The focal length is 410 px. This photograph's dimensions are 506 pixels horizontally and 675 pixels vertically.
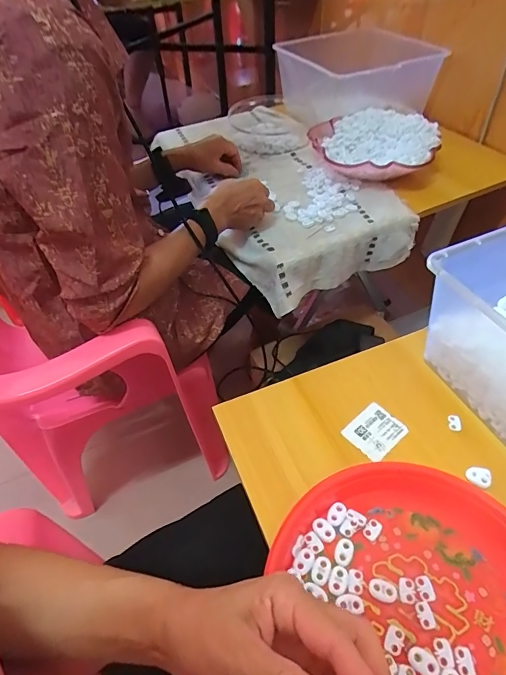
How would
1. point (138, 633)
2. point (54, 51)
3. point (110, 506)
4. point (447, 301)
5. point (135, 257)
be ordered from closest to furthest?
point (138, 633)
point (54, 51)
point (447, 301)
point (135, 257)
point (110, 506)

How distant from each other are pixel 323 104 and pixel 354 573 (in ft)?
2.836

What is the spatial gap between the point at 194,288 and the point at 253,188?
0.609ft

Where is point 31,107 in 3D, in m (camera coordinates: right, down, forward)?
(-0.201, -0.209, 0.368)

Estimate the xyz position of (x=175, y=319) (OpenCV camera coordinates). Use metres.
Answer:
(-0.128, -0.031, 0.669)

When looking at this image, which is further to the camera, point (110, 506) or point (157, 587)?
point (110, 506)

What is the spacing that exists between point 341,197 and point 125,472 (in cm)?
80.9

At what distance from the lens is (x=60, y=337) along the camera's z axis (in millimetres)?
585

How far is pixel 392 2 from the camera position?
4.343ft

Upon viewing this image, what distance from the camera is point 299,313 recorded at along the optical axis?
1128 mm

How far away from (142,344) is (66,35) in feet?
1.101

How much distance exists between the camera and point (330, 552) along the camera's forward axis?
36.6cm

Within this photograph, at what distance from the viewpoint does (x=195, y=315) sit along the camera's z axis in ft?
2.228

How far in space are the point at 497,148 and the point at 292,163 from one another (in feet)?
1.340

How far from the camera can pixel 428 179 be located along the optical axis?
0.764 metres

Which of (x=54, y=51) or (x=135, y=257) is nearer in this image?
(x=54, y=51)

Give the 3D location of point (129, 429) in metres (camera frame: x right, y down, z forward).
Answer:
(-0.309, 0.230, 1.022)

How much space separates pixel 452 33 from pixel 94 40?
766 mm

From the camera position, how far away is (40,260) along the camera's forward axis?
49.0 cm

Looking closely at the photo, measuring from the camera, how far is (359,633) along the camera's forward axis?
230mm

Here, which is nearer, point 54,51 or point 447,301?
point 54,51

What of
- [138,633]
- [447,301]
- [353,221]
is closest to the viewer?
[138,633]

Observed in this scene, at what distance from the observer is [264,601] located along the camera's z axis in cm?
23.8
